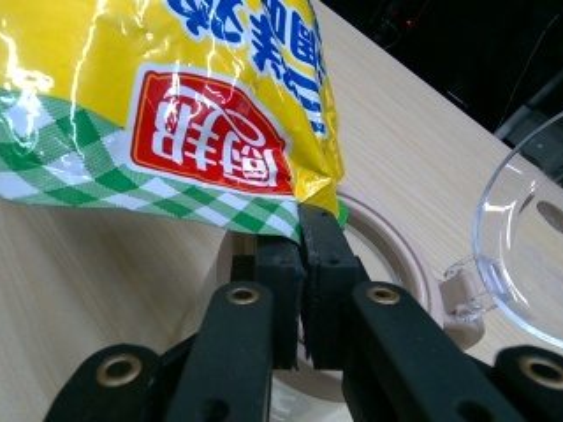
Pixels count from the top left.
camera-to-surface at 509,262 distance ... 137 mm.
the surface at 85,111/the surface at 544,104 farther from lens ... The surface at 544,104.
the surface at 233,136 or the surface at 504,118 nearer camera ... The surface at 233,136.
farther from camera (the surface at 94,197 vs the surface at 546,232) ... The surface at 546,232.
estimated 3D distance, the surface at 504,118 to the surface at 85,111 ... 1866 mm.
